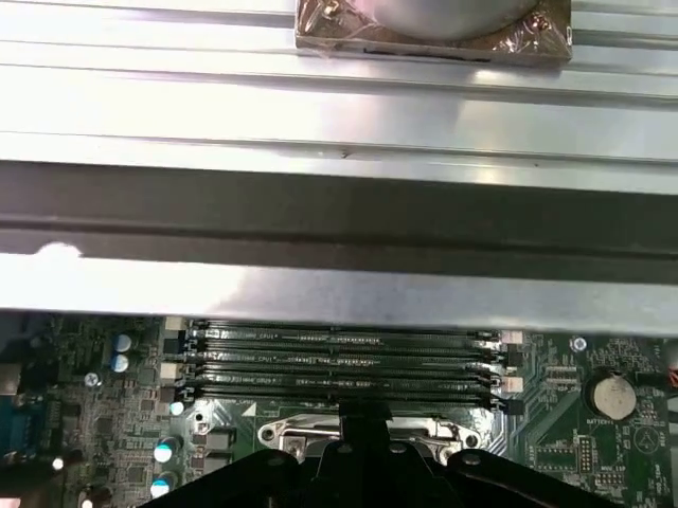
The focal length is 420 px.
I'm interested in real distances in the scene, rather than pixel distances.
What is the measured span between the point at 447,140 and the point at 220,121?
128 millimetres

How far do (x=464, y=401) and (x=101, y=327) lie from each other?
176 mm

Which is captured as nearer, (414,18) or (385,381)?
(385,381)

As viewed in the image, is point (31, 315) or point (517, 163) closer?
point (31, 315)

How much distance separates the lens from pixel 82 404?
19.3 centimetres

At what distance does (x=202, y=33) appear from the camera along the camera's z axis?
24.0 cm

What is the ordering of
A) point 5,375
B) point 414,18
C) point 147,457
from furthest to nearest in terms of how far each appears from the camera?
point 414,18
point 147,457
point 5,375

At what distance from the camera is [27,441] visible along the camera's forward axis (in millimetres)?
186

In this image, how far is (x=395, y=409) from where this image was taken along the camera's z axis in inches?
7.69

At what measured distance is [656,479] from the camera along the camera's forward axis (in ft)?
0.645

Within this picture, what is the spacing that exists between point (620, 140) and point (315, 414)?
0.228 m

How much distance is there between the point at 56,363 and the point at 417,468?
0.581 ft

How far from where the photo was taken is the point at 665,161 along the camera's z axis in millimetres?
238

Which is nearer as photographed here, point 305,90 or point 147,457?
point 147,457

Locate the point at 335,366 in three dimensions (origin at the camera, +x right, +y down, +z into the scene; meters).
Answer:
(-0.002, 0.051, 0.198)

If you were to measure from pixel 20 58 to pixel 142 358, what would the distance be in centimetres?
18.0

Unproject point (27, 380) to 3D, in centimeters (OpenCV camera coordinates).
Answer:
(-13.2, 5.1, 17.6)

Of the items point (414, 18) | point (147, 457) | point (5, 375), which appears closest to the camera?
point (5, 375)

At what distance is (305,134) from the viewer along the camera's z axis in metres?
0.234

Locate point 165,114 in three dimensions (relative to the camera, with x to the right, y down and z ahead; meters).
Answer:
(-0.095, -0.079, 0.229)

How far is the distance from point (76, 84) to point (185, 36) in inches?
2.57

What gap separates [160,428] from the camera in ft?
0.633

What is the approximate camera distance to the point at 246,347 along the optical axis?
197mm
